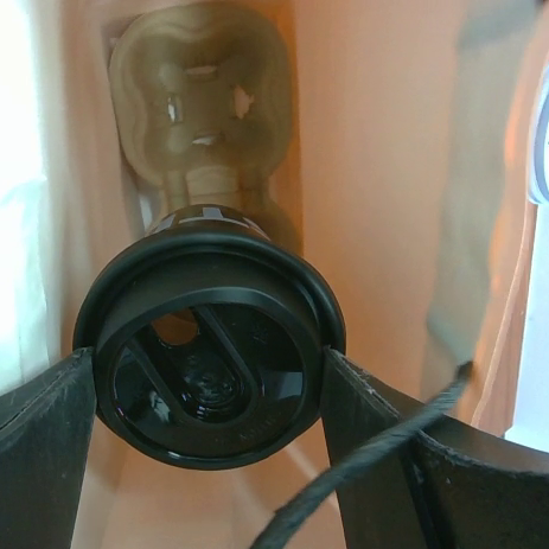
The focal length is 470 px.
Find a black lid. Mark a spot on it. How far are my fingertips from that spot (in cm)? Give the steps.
Where the fingertips would meet: at (206, 348), depth ≈ 14.9 cm
Black lid: at (208, 325), depth ≈ 13.3 cm
Forward = object depth - fingertip depth = 13.3 - 14.9 = -1.6 cm
Right of the fingertips ≈ 0.1 cm
Down from the fingertips ≈ -0.8 cm
Total distance = sqrt(forward^2 + right^2 + down^2) = sqrt((-1.6)^2 + 0.1^2 + (-0.8)^2) = 1.8 cm
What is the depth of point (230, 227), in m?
0.142
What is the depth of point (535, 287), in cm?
69.5
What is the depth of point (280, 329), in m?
0.135
